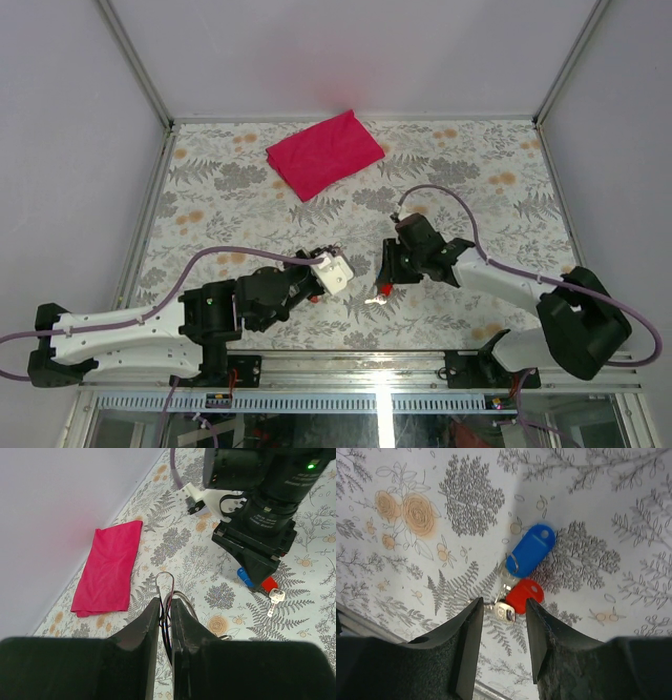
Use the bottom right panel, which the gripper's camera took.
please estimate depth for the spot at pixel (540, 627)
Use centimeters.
around 9.2 cm
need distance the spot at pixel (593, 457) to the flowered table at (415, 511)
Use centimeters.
around 15.5 cm
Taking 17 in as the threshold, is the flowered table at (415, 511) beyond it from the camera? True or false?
false
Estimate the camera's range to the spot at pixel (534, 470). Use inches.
around 5.5 in
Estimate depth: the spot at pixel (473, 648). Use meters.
around 0.106 m
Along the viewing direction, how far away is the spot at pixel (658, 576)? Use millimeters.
around 133 mm
